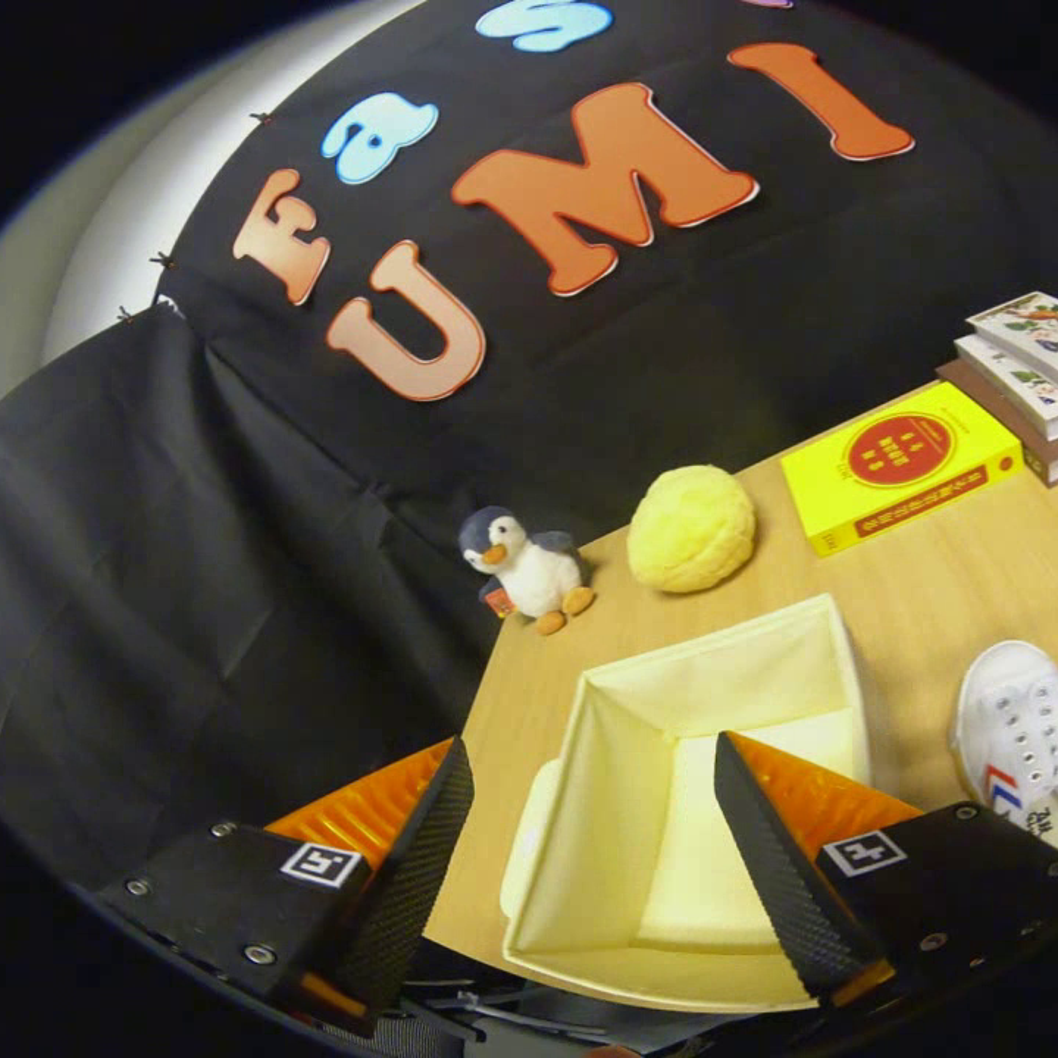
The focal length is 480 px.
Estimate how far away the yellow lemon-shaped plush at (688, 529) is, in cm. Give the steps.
Actual span ≈ 14.4 cm
Edge pixels: (629, 529), (754, 529)
Span in the image = 754 - 629 = 125 px
Distance from the camera = focal length × actual span / span in the image = 480 × 14.4 / 125 = 55.3 cm
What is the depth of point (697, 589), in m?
0.56
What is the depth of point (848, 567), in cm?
45.4
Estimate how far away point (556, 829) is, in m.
0.26
